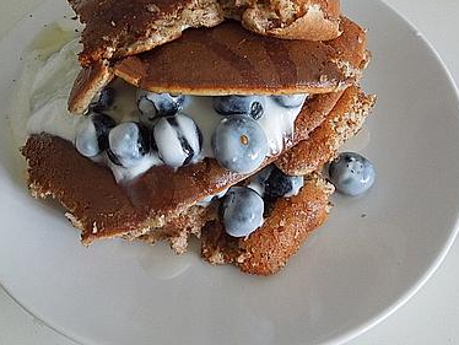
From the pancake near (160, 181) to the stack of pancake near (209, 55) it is 4.8 centimeters.
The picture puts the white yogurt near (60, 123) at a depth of 44.4 centimeters.
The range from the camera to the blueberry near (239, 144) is 40.8 centimeters.
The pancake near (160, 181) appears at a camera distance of 41.7 centimeters.
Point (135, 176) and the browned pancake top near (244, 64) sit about 5.7 centimeters from each other.
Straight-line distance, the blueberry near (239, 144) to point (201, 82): 2.6 centimeters.
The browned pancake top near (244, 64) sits 40.6 centimeters from the camera.
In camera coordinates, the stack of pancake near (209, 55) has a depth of 40.8 centimeters.
